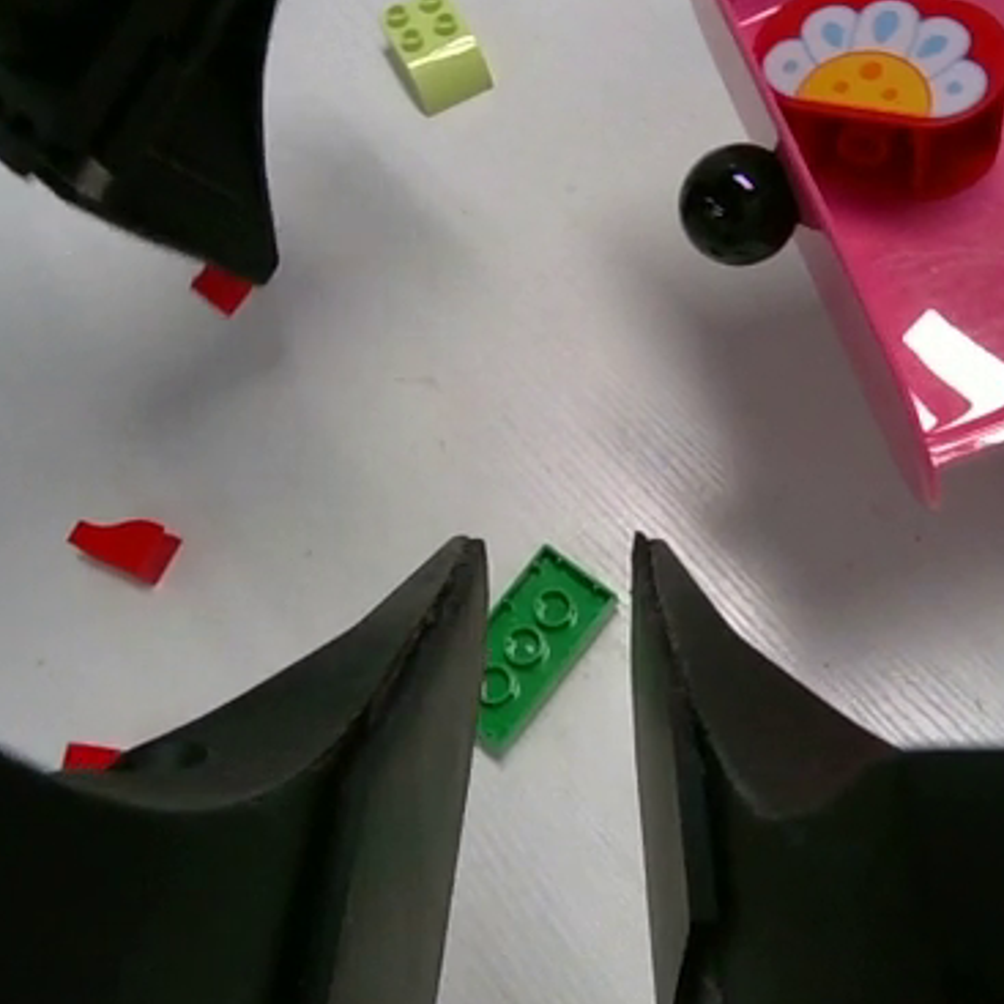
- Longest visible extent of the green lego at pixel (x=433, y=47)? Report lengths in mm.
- 48 millimetres
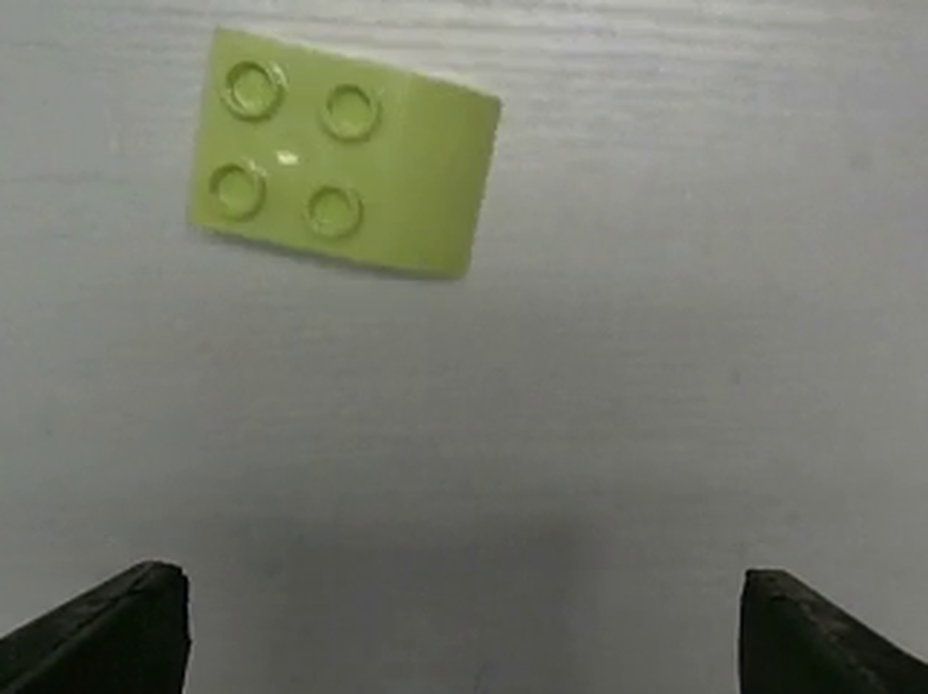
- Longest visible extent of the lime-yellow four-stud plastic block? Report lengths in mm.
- 48 millimetres
